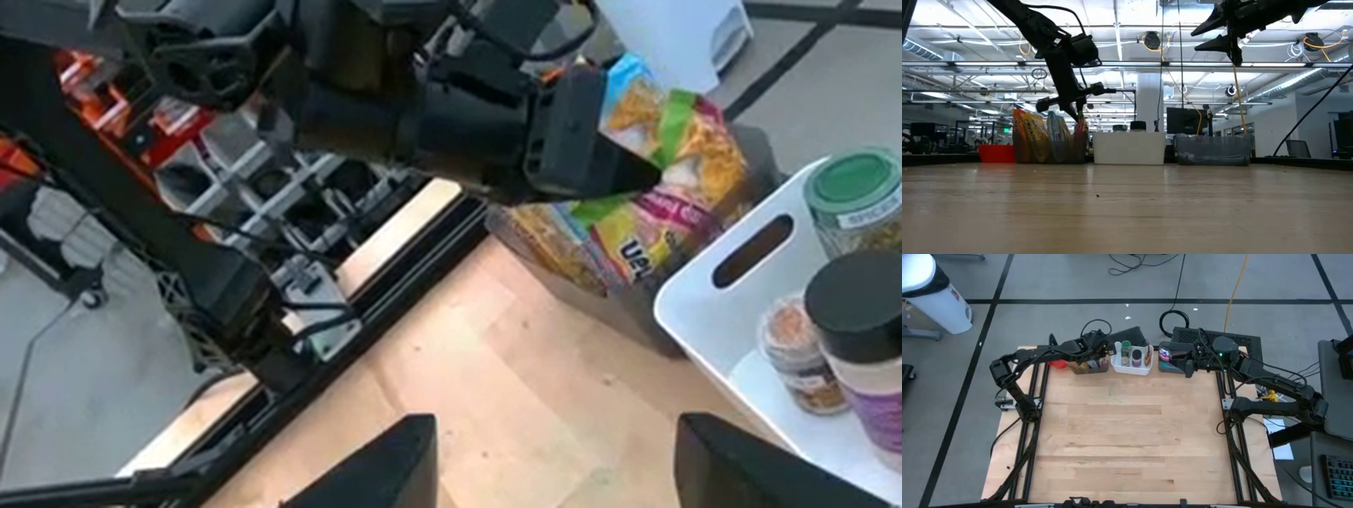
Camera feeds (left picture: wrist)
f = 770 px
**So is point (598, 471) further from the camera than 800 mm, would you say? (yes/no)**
no

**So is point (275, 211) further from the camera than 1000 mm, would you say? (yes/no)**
yes

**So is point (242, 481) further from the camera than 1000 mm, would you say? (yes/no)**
no

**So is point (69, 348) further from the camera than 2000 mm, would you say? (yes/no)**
yes

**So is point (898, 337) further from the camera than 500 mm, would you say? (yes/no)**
no

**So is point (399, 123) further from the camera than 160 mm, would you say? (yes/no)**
yes

